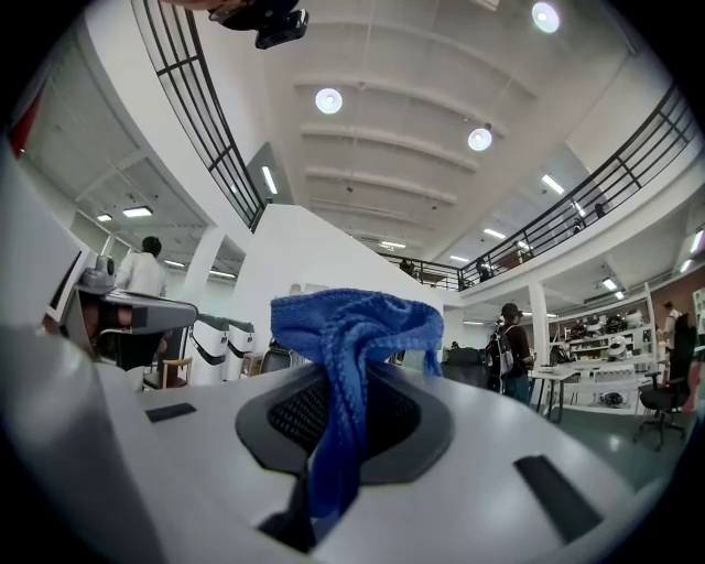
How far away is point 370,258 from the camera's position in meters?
3.143

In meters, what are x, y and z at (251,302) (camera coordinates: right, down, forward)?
(-1.738, 0.398, 2.592)

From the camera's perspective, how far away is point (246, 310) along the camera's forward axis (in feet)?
8.328

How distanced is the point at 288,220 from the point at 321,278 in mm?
1543

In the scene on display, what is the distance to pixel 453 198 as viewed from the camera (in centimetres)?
504.7

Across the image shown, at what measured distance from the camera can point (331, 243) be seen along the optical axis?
3.160m

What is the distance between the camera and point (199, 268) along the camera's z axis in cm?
195.4

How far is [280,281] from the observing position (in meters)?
2.770

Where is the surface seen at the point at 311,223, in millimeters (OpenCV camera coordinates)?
(-872, -1171, 3319)

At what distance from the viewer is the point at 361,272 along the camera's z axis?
118.19 inches

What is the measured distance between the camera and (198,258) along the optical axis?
78.32 inches

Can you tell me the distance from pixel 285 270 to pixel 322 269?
2.154ft

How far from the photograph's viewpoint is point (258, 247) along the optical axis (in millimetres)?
3029

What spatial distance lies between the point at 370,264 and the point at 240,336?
242.1 cm

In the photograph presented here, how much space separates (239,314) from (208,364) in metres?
1.340

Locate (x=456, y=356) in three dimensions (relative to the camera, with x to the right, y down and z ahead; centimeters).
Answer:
(104.0, 77.6, 143.2)
